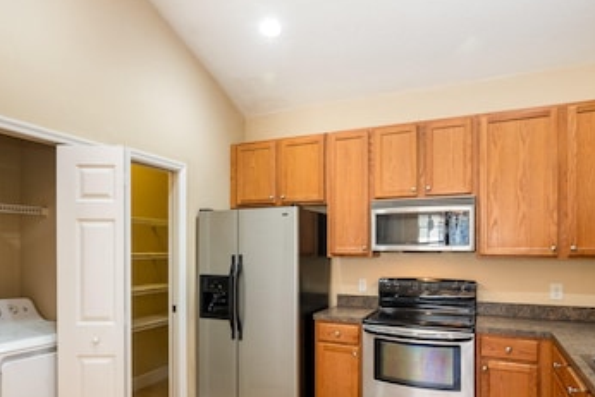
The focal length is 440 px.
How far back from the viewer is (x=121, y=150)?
8.68 feet

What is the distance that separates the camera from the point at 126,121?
10.3 feet

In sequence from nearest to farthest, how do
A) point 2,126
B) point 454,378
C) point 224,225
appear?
1. point 2,126
2. point 454,378
3. point 224,225

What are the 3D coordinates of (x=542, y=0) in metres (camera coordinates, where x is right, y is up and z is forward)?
(1.56, 1.24, 3.10)

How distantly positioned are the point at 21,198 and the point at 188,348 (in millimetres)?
1814

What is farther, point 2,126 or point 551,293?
point 551,293

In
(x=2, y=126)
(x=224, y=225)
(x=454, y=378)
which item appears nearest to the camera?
(x=2, y=126)

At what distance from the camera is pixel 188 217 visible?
3.65 metres

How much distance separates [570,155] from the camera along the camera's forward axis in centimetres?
322

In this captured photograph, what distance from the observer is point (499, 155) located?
3.39 metres

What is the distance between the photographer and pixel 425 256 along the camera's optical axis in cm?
384

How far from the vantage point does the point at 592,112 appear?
3.19 meters

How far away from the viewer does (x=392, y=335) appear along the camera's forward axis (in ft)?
10.5

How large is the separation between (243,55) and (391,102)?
1369mm

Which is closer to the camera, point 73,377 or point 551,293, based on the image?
point 73,377

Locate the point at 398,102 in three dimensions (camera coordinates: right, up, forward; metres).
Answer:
(0.87, 0.82, 4.08)

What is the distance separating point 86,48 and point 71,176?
2.90 feet

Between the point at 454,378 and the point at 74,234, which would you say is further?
the point at 454,378

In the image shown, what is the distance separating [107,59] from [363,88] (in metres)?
2.16

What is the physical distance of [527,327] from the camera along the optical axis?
3.06 m

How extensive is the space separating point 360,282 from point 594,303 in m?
1.77

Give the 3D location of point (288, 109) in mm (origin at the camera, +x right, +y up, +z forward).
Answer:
(-116, 859, 4487)

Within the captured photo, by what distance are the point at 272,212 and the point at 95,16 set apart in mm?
1834
